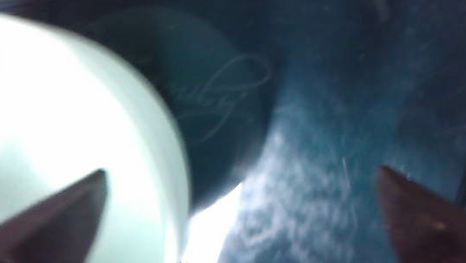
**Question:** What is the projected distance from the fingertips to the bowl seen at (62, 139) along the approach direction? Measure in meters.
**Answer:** ~0.038 m

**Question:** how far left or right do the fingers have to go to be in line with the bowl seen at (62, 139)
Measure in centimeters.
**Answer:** left 7.4 cm

